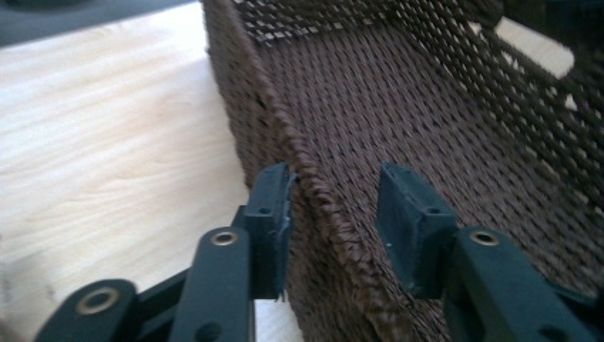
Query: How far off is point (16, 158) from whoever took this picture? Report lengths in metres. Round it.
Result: 0.25 m.
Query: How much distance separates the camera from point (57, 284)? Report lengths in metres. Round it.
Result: 0.19 m.
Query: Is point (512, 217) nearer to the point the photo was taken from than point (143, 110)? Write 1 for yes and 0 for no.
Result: 1
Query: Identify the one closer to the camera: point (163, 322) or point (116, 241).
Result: Point (163, 322).
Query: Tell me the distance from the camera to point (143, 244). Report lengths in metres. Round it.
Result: 0.21 m.
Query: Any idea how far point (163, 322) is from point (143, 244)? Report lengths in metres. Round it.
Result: 0.17 m.
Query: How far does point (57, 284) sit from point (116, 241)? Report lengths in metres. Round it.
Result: 0.04 m.
